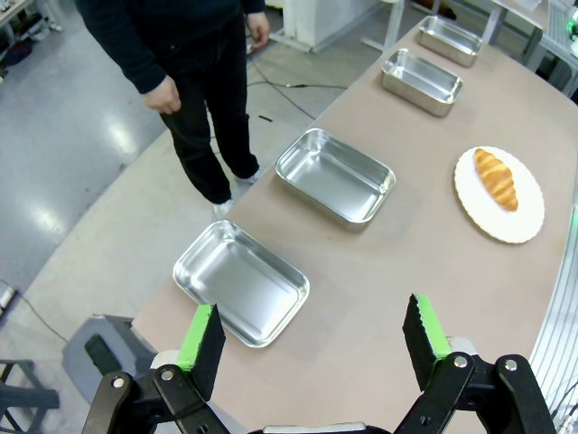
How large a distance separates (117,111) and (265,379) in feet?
7.003

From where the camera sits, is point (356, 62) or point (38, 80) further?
point (38, 80)

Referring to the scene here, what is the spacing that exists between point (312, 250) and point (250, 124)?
4.785 feet

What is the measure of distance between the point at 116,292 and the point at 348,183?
4.435 feet

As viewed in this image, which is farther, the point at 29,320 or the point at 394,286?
the point at 29,320

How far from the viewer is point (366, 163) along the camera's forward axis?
56.0cm

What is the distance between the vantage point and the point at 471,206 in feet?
1.806

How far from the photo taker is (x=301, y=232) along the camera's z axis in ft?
1.811

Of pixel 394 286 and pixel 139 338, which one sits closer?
pixel 394 286

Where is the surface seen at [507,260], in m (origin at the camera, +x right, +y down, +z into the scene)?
(0.406, 0.073, 0.516)

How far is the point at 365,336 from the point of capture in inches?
18.65

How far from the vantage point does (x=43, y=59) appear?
244.6 cm

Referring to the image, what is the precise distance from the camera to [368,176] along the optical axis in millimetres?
576

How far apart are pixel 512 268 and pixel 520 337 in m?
0.130

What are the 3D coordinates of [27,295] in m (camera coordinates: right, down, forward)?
(-1.495, 0.419, 1.416)

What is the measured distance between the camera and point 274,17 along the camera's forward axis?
7.921 feet

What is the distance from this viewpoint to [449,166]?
0.607m

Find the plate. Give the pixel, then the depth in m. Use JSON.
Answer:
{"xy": [481, 202], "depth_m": 0.556}
